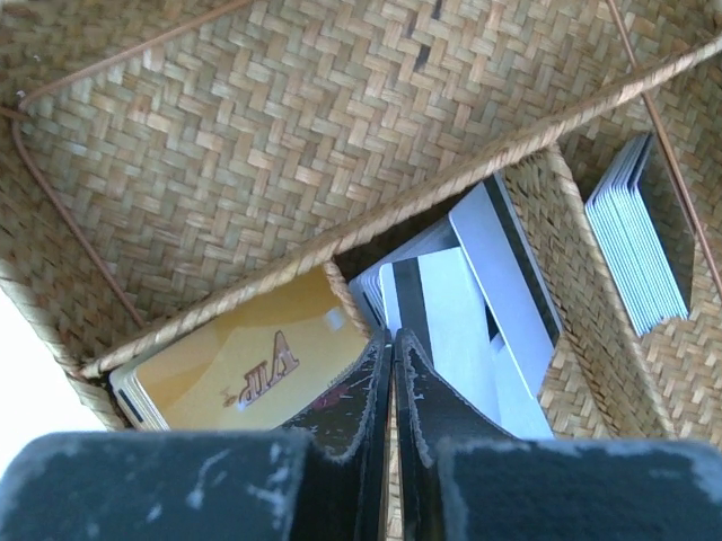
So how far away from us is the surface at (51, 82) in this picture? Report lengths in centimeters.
19.1 cm

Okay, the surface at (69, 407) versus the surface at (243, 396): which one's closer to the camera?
The surface at (243, 396)

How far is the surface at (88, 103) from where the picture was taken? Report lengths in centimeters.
19.5 cm

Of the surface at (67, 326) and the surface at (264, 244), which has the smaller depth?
The surface at (67, 326)

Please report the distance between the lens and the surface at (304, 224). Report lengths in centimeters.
20.9 cm

